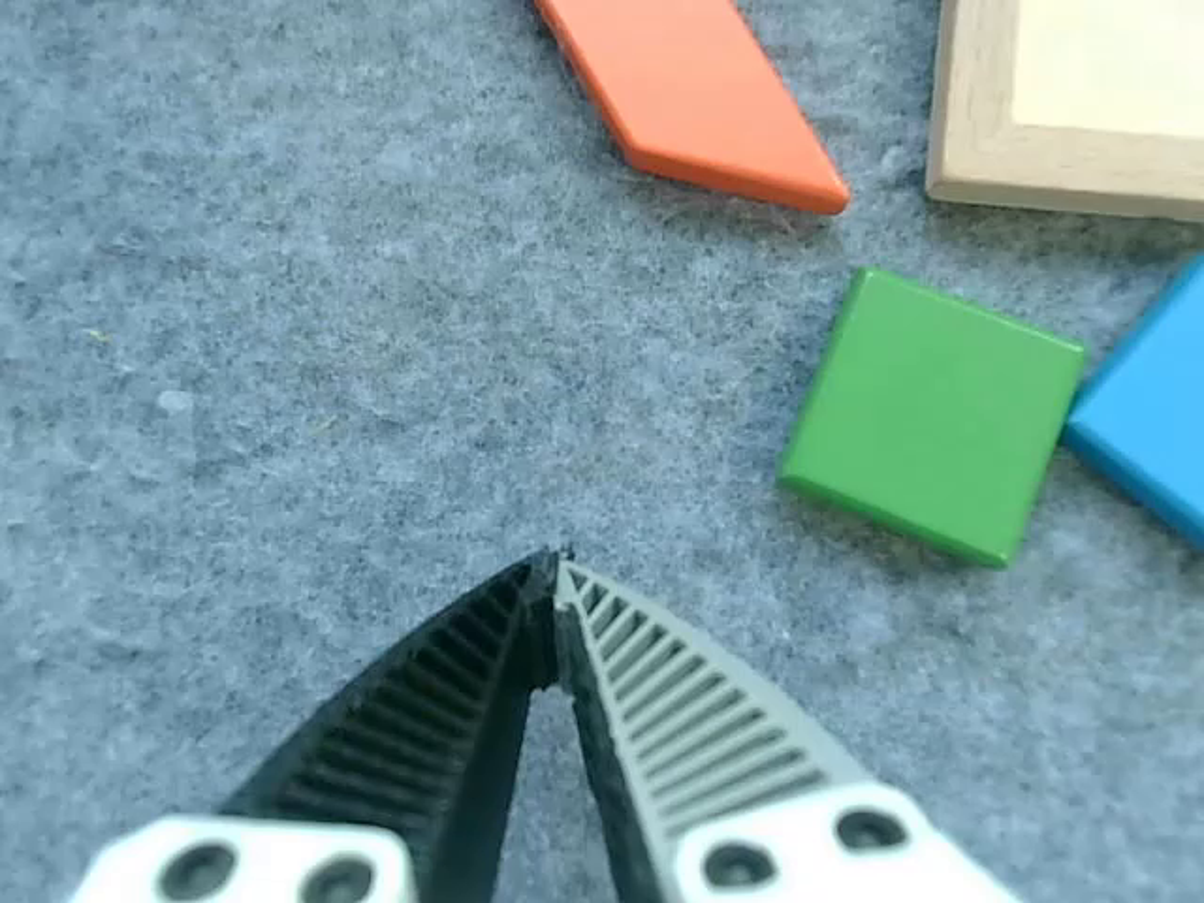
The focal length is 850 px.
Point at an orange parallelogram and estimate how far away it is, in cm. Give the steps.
Position in the image: (697, 104)
Endpoints: (620, 148), (766, 57)
Size in pixels = √((766 − 620)² + (148 − 57)²) = 172 px
Physical size ≈ 2.6 cm
Distance = focal length × physical size ÷ size in pixels = 850 × 2.6 ÷ 172 = 12.8 cm
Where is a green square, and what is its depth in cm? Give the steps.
Position in the image: (934, 412)
Endpoints: (820, 372), (1046, 461)
Size in pixels = √((1046 − 820)² + (461 − 372)²) = 243 px
Physical size ≈ 3.4 cm
Distance = focal length × physical size ÷ size in pixels = 850 × 3.4 ÷ 243 = 11.9 cm
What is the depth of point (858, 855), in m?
0.072
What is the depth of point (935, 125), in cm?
13.1
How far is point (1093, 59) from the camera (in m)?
0.135
